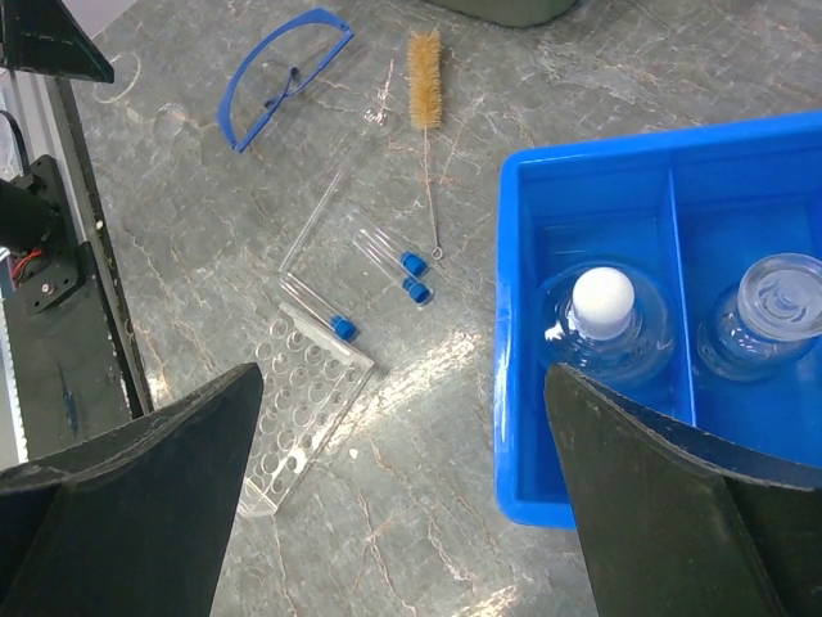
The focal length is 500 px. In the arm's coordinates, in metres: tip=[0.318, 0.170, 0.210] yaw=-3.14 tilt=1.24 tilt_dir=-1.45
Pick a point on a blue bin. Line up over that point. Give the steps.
Blue bin: at (689, 206)
Where the gripper would land: (498, 441)
Offset right in the picture ≈ 0.131 m
Offset up in the picture ≈ 0.135 m
Picture right, in the arm's axes = (cos(yaw), sin(yaw)) = (cos(-3.14), sin(-3.14)) = (-1.000, -0.002)
Picture up, in the arm's axes = (-sin(yaw), cos(yaw)) = (0.002, -1.000)
Move = offset right * picture right + offset up * picture up = 0.131 * (-1.000, -0.002) + 0.135 * (0.002, -1.000) = (-0.131, -0.135) m
New position = tip + move = (0.318, 0.170) + (-0.131, -0.135) = (0.187, 0.035) m
Length of the move = sqrt((-0.131)^2 + (-0.135)^2) = 0.188 m
Lined up already (within 0.02 m)? 0.188 >= 0.02, so no
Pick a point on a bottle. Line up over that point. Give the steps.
Bottle: at (606, 318)
Where the gripper would land: (498, 441)
Offset right in the picture ≈ 0.067 m
Offset up in the picture ≈ 0.043 m
Picture right, in the arm's axes = (cos(yaw), sin(yaw)) = (cos(-3.14), sin(-3.14)) = (-1.000, -0.002)
Picture up, in the arm's axes = (-sin(yaw), cos(yaw)) = (0.002, -1.000)
Move = offset right * picture right + offset up * picture up = 0.067 * (-1.000, -0.002) + 0.043 * (0.002, -1.000) = (-0.067, -0.043) m
New position = tip + move = (0.318, 0.170) + (-0.067, -0.043) = (0.251, 0.127) m
Length of the move = sqrt((-0.067)^2 + (-0.043)^2) = 0.080 m
Lined up already (within 0.02 m)? 0.080 >= 0.02, so no
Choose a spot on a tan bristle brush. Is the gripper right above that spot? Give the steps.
Tan bristle brush: at (424, 45)
Where the gripper would land: (498, 441)
Offset right in the picture ≈ -0.035 m
Offset up in the picture ≈ 0.319 m
Picture right, in the arm's axes = (cos(yaw), sin(yaw)) = (cos(-3.14), sin(-3.14)) = (-1.000, -0.002)
Picture up, in the arm's axes = (-sin(yaw), cos(yaw)) = (0.002, -1.000)
Move = offset right * picture right + offset up * picture up = -0.035 * (-1.000, -0.002) + 0.319 * (0.002, -1.000) = (0.036, -0.319) m
New position = tip + move = (0.318, 0.170) + (0.036, -0.319) = (0.354, -0.149) m
Length of the move = sqrt(0.036^2 + (-0.319)^2) = 0.321 m
Lined up (within 0.02 m)? 0.321 >= 0.02, so no
